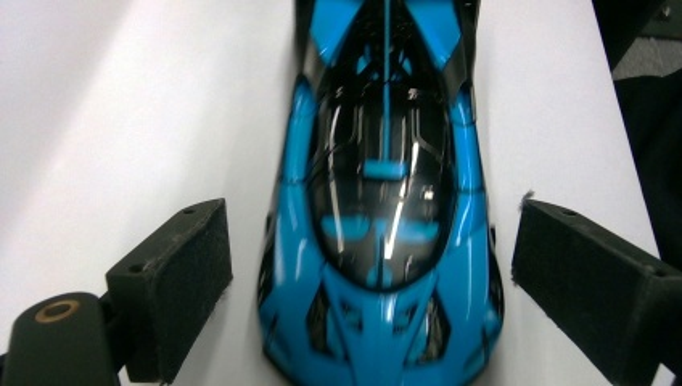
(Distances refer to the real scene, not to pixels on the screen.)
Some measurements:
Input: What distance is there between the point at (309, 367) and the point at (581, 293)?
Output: 6.4 centimetres
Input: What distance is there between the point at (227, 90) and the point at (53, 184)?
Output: 7.5 centimetres
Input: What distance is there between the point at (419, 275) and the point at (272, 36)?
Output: 12.8 centimetres
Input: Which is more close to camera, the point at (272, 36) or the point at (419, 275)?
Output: The point at (419, 275)
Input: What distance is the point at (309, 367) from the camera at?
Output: 8.7 centimetres
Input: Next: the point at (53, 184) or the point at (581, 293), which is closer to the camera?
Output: The point at (581, 293)
